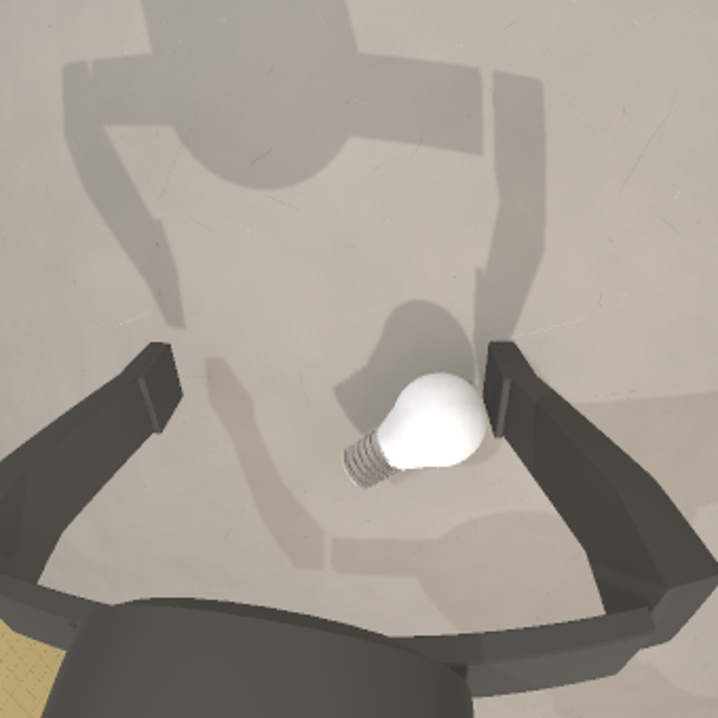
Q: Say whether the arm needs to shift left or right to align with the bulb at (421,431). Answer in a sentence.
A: The side of the gripper that the bulb at (421,431) is on is the right.
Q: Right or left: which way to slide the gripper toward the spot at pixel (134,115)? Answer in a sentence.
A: With the gripper as reference, the spot at pixel (134,115) sits to the left.
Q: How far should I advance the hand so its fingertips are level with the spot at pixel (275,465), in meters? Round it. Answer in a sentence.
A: Looking down the gripper's axis, the fingertips are behind the spot at pixel (275,465) by 0.01 meters.
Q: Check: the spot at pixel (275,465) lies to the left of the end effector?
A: yes
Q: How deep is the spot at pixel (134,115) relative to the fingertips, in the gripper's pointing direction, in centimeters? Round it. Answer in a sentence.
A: Measured along the approach axis, the fingertips are short of the spot at pixel (134,115) by 4 centimeters.
